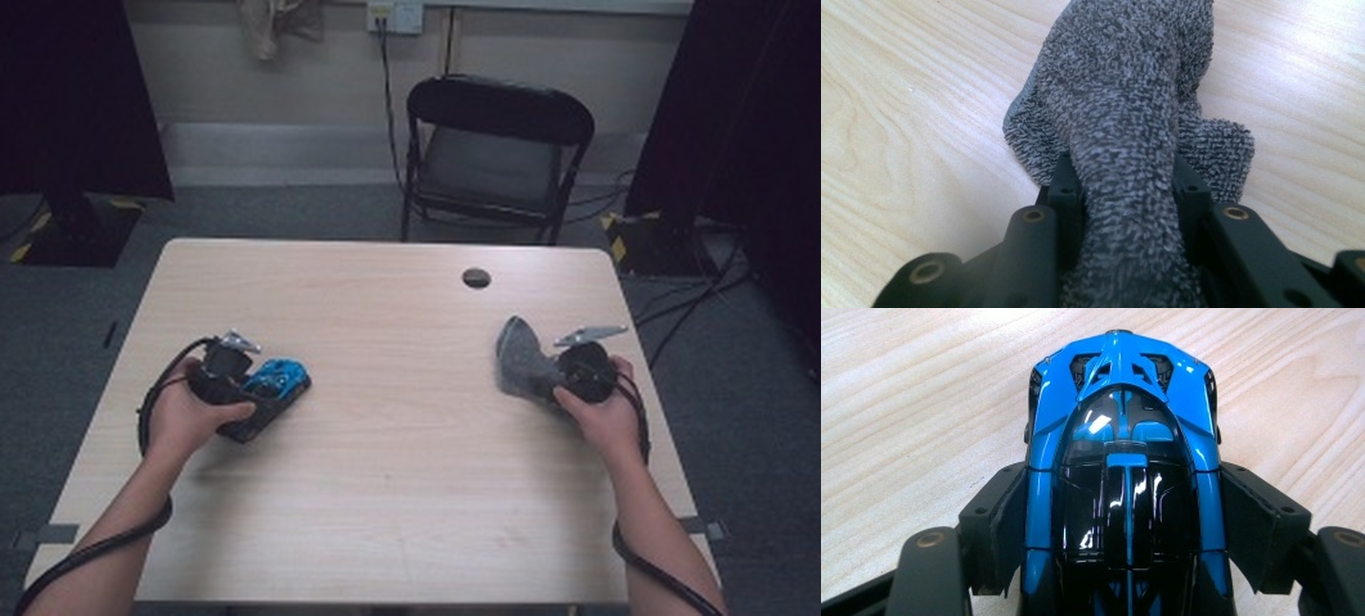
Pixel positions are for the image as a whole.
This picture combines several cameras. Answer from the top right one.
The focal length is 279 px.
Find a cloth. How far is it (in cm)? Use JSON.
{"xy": [1123, 128], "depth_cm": 7.9}
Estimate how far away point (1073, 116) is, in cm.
9.0
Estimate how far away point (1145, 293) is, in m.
0.07
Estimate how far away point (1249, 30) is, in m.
0.16
